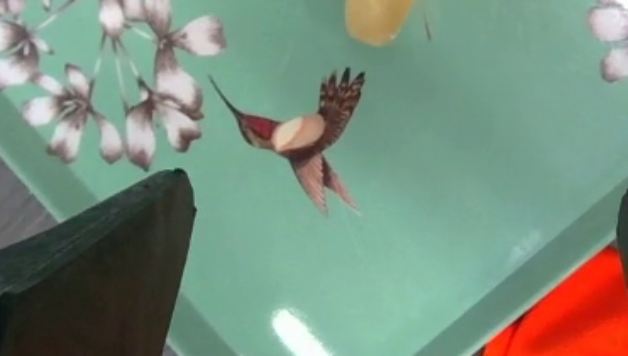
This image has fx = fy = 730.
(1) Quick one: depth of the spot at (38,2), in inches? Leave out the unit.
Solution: 13.3
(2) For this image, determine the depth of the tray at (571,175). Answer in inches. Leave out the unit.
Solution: 11.5
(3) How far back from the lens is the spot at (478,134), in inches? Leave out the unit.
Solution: 11.8
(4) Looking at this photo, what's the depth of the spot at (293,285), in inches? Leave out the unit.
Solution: 13.1
